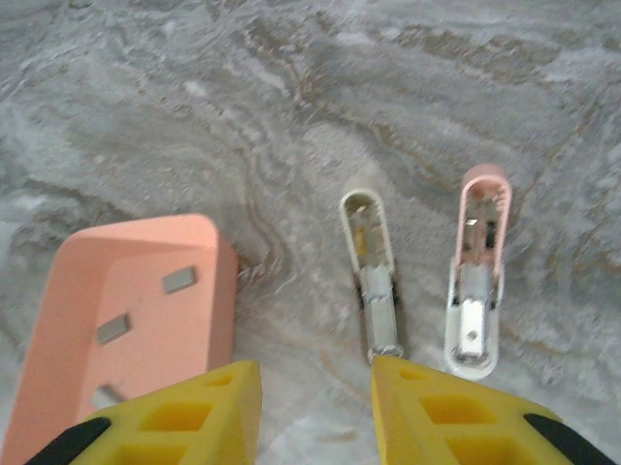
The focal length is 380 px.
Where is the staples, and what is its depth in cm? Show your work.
Location: (178, 281)
Opposite edges: (162, 286), (196, 273)
Size in the image = √((196 − 162)² + (286 − 273)²) = 36 px
True size ≈ 2.8 cm
Distance = focal length × true size ÷ size in the image = 380 × 2.8 ÷ 36 = 29.6 cm
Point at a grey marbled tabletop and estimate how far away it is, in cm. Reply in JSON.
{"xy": [146, 116], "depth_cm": 36.8}
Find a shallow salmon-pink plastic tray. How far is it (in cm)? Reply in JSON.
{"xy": [225, 291], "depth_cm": 24.5}
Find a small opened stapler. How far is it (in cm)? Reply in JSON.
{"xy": [374, 291], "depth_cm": 22.1}
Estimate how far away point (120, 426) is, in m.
0.062
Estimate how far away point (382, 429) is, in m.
0.082
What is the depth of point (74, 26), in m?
0.471
